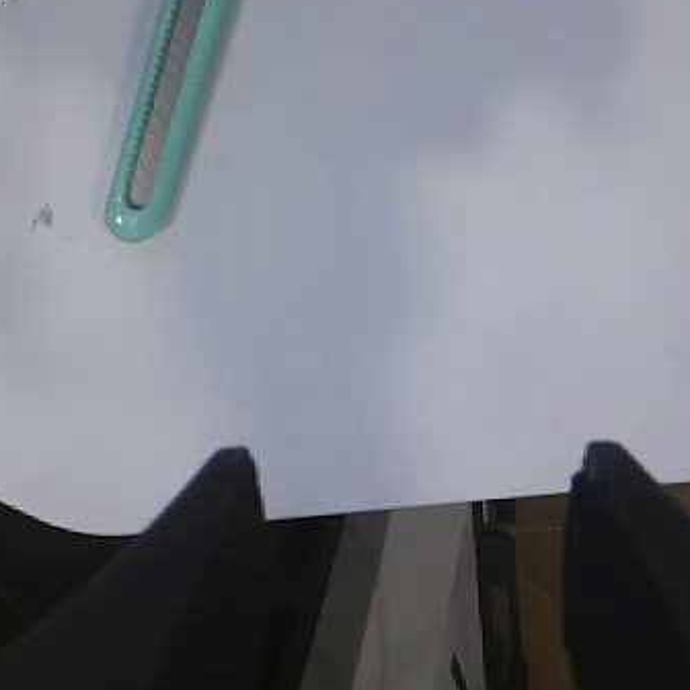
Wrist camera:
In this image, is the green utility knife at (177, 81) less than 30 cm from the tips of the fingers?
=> yes
